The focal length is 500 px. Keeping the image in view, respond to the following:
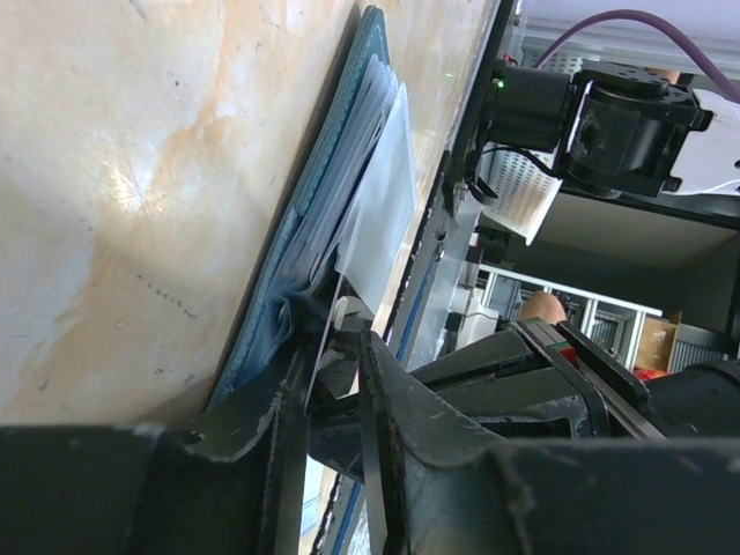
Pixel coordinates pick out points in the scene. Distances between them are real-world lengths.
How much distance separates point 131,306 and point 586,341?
0.466 ft

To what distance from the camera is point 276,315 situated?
4.77 inches

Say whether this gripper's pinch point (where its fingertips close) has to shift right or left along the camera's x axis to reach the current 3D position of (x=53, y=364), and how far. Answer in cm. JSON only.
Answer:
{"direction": "left", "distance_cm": 2.9}

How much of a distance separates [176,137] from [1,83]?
28mm

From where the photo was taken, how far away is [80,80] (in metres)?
0.054

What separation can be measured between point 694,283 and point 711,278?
12.4cm

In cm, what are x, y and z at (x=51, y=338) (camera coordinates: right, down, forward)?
(-4.0, 0.8, 6.0)

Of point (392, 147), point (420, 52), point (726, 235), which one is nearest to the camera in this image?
point (392, 147)

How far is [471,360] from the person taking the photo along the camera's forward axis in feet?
0.560

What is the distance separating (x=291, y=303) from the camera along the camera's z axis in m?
0.125

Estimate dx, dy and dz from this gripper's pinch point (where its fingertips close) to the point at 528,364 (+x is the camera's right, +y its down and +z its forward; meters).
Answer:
(0.063, 0.009, 0.018)

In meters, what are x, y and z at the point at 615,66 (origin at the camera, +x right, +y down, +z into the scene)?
(0.183, -0.158, 0.387)

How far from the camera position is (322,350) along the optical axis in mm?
141

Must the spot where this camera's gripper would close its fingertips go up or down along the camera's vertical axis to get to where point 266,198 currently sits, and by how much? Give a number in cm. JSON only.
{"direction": "up", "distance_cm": 3.6}

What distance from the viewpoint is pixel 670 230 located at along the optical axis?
4.209 meters

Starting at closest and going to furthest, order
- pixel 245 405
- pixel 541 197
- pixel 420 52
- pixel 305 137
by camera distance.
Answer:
pixel 245 405 → pixel 305 137 → pixel 420 52 → pixel 541 197

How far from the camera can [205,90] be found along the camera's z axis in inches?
3.00

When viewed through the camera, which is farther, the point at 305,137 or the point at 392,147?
the point at 392,147

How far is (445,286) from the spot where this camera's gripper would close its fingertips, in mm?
497

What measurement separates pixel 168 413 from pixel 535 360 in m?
0.119

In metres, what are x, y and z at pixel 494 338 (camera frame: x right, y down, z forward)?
(0.044, 0.022, 0.181)

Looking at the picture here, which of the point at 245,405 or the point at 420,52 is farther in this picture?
the point at 420,52

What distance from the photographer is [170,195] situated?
75 millimetres

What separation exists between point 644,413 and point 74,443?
0.146 meters

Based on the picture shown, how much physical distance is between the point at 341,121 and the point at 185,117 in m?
0.057

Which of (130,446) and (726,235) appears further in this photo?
(726,235)

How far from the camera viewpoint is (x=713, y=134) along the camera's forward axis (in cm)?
34.9
